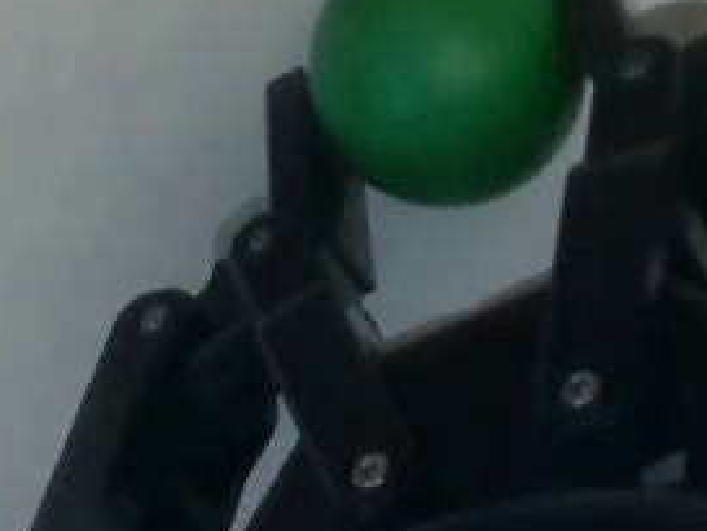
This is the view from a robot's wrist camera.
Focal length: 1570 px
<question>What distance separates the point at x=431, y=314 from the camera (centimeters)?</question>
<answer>39.9 centimeters.</answer>
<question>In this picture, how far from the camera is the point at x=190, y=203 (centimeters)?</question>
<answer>37.5 centimeters.</answer>
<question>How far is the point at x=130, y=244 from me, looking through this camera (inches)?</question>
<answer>15.0 inches.</answer>
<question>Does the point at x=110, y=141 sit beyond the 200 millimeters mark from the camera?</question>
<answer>Yep.</answer>
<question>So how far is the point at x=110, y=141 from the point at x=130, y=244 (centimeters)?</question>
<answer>3.0 centimeters.</answer>
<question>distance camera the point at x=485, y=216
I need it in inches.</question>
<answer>15.0 inches.</answer>
